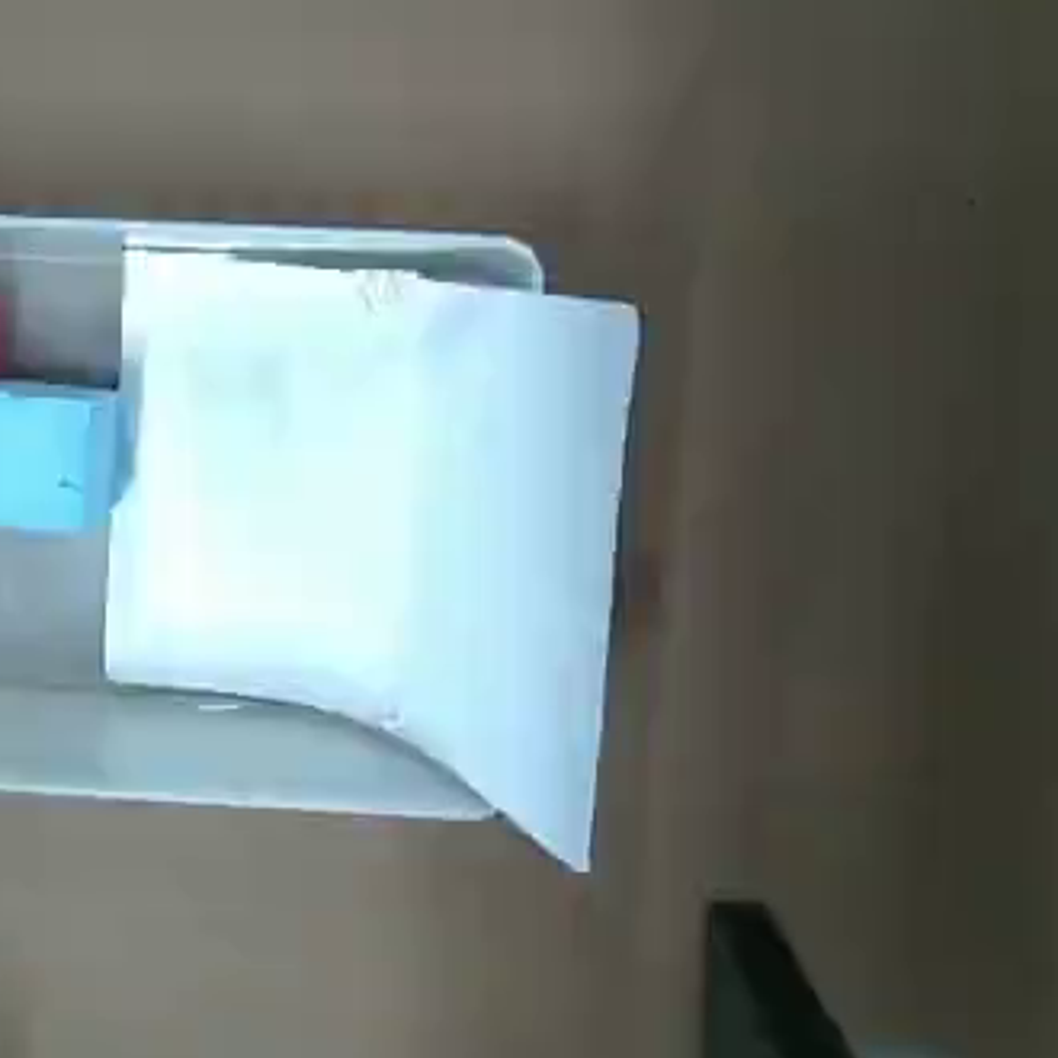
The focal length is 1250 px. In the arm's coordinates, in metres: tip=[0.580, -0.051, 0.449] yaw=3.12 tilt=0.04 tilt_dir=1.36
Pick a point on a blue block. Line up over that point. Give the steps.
Blue block: at (30, 444)
Spot straight below the gripper: (414, 470)
Error right in the picture ≈ -0.167 m
Error up in the picture ≈ 0.018 m
Picture right, in the arm's axes = (cos(yaw), sin(yaw)) = (cos(3.12), sin(3.12)) = (-1.000, 0.022)
Picture up, in the arm's axes = (-sin(yaw), cos(yaw)) = (-0.022, -1.000)
Move = error right * picture right + error up * picture up = -0.167 * (-1.000, 0.022) + 0.018 * (-0.022, -1.000) = (0.167, -0.022) m
New position = tip + move = (0.580, -0.051) + (0.167, -0.022) = (0.747, -0.073) m
Distance to move = sqrt(0.167^2 + (-0.022)^2) = 0.168 m
Lined up already (within 0.02 m)? 0.168 >= 0.02, so no
